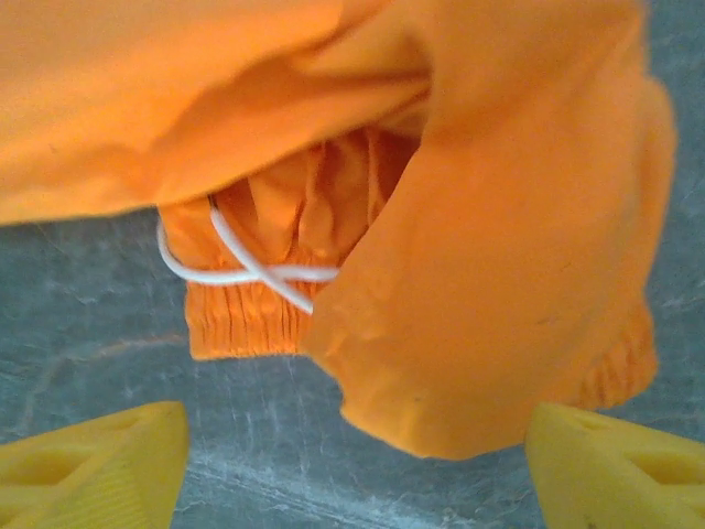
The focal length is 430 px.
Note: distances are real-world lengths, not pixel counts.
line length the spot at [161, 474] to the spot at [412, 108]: 13 centimeters
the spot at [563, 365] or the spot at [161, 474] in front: the spot at [161, 474]
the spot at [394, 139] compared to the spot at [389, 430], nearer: the spot at [389, 430]
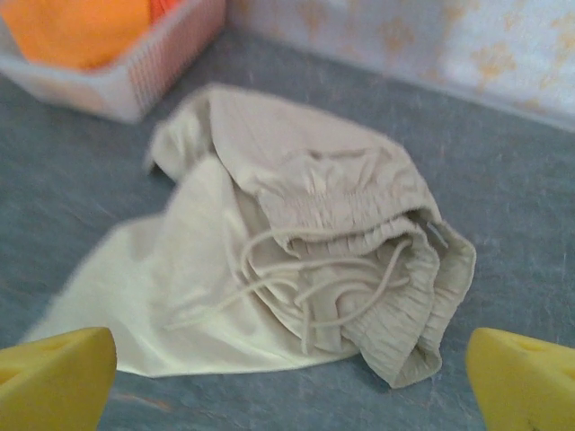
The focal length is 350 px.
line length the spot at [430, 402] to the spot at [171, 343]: 23 centimeters
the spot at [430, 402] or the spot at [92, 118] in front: the spot at [430, 402]
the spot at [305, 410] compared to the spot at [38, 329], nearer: the spot at [305, 410]
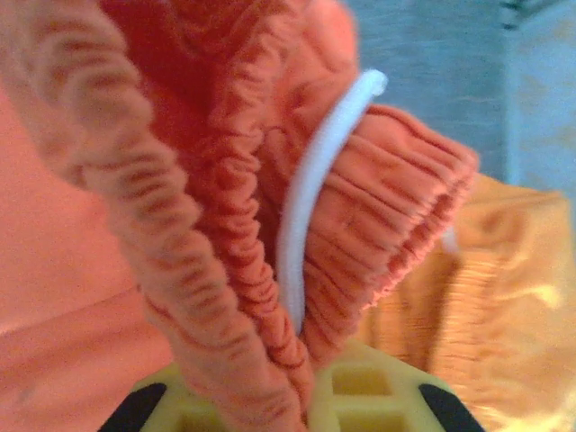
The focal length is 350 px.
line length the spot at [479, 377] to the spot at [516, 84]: 38 centimeters
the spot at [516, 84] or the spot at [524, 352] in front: the spot at [524, 352]
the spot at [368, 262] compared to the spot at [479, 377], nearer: the spot at [368, 262]
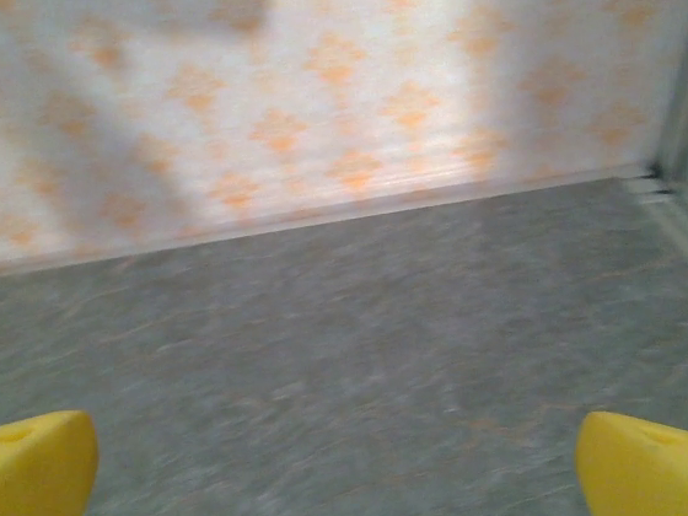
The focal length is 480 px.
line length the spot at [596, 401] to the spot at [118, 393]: 38 centimeters
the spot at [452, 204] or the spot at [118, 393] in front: the spot at [118, 393]
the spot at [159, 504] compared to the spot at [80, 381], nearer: the spot at [159, 504]
